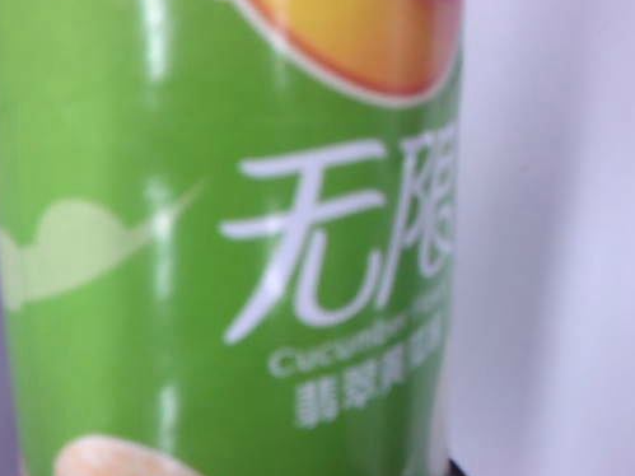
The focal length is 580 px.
Prompt: How far does the spot at (309, 19) sit from the can @ (219, 257), in meters? Roughly is fine. Just the number.
Response: 0.03

Prompt: Could you estimate how far the can @ (219, 257) is from the camera, in meters? Roughly is fine. Just the number.
Response: 0.06

Prompt: What is the depth value of the spot at (97, 206), in meters? Roughly is fine. Just the number.
Response: 0.06

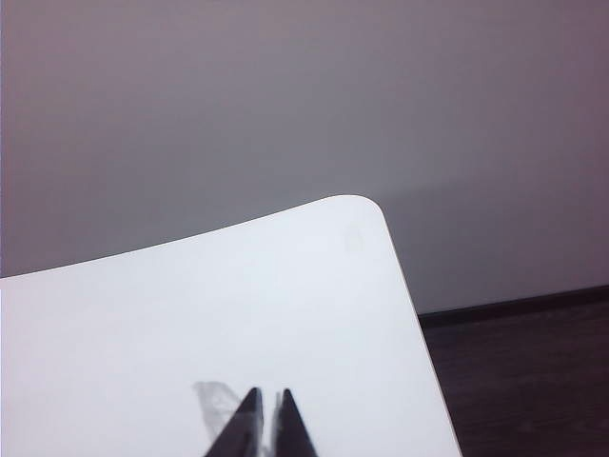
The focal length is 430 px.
Prompt: How far does the faint translucent scrap @ (218, 401) sit from the dark floor @ (523, 381), in meters? Roughly is fine. Just the number.
Response: 1.01

Prompt: Could you estimate how far the dark floor @ (523, 381) is from the camera, in meters? Roughly is fine. Just the number.
Response: 1.09

Prompt: What is the depth value of the faint translucent scrap @ (218, 401), in meters? Roughly is fine. Just the number.
Response: 0.33

